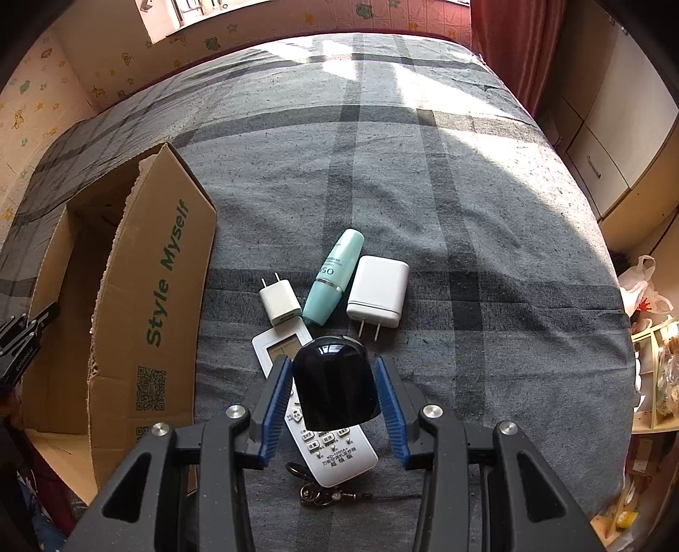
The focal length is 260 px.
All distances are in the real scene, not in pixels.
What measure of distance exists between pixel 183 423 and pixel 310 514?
129 millimetres

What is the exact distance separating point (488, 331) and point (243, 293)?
0.222 meters

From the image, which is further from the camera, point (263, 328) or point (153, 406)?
point (263, 328)

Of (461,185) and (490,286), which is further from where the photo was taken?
(461,185)

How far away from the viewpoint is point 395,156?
11.04 inches

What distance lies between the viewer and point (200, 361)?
0.689 ft

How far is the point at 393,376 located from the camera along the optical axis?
9.8cm

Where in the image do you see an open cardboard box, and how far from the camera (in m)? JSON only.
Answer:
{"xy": [170, 297], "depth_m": 0.179}

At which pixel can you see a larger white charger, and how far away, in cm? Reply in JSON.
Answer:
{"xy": [376, 293], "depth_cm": 19.9}

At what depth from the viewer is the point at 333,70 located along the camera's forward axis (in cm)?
39.9

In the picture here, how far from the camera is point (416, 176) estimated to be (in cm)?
26.5

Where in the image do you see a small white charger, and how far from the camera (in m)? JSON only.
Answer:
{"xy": [280, 304], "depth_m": 0.205}

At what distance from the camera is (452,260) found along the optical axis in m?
0.217

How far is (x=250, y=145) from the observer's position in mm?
320

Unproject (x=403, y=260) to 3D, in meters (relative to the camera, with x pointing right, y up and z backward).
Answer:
(0.061, 0.031, -0.226)

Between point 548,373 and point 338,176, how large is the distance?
294mm

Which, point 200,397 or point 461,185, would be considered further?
point 461,185

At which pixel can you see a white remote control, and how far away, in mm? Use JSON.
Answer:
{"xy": [340, 450], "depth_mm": 159}

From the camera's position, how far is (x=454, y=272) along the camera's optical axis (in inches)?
8.47

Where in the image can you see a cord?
[318, 493]

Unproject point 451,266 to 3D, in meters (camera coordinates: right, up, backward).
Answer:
(0.104, 0.025, -0.216)

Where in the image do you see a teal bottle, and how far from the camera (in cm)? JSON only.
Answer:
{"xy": [333, 280], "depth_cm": 21.1}

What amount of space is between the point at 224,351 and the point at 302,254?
0.114 metres
